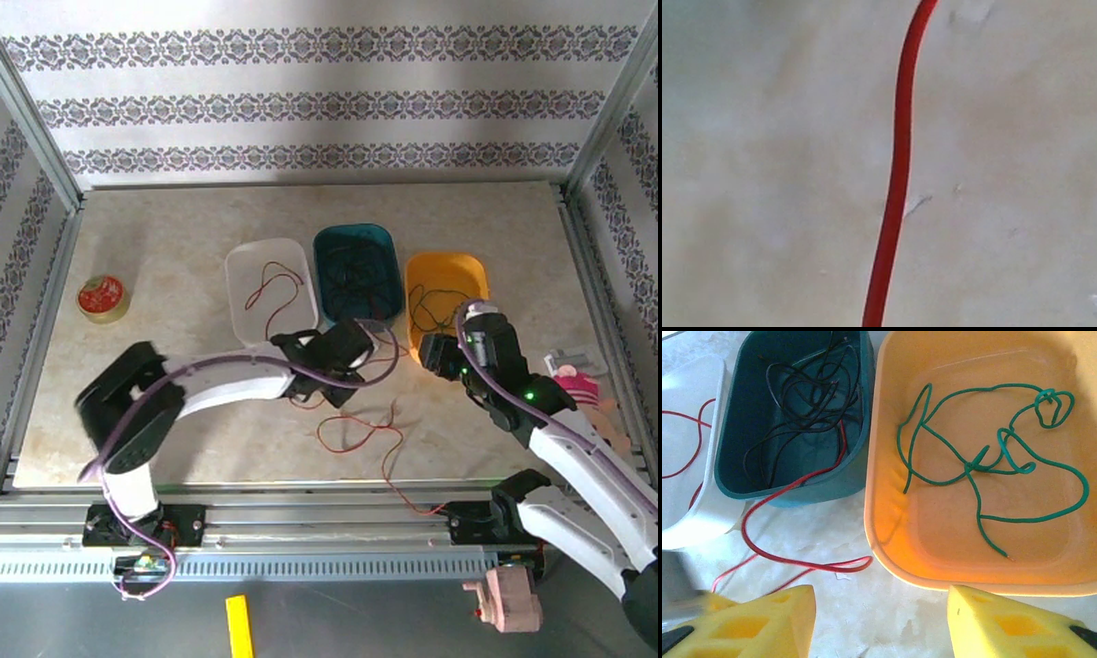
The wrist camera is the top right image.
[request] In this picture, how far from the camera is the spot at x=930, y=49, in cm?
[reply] Somewhere near 13.6cm.
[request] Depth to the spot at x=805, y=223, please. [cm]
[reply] That's 13.6cm.
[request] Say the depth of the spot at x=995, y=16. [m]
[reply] About 0.136m.
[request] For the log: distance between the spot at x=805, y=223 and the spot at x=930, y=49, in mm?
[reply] I'd say 53mm.
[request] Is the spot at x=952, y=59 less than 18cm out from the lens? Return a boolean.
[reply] True
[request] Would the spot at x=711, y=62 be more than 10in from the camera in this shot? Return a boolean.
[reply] False
